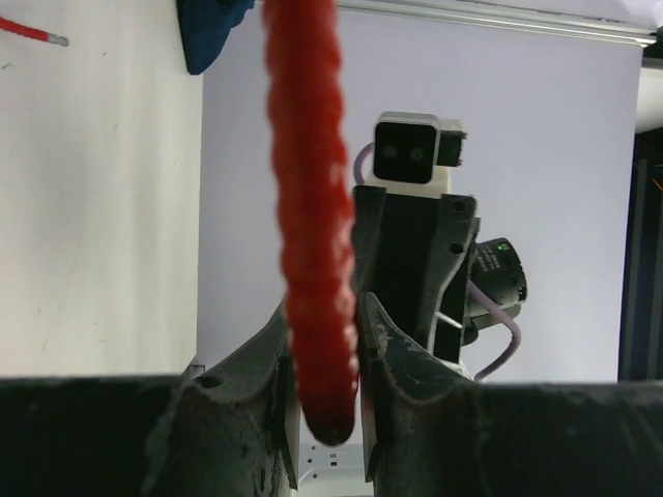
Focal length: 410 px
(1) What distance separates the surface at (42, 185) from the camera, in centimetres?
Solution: approx. 24.1 centimetres
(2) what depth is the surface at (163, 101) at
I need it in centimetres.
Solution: approx. 47.2 centimetres
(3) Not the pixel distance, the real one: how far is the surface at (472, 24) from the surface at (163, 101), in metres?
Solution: approx. 0.648 metres
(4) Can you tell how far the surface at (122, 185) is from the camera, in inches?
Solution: approx. 14.3 inches
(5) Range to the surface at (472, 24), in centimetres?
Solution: approx. 80.9 centimetres
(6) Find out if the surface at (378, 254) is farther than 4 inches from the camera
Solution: yes
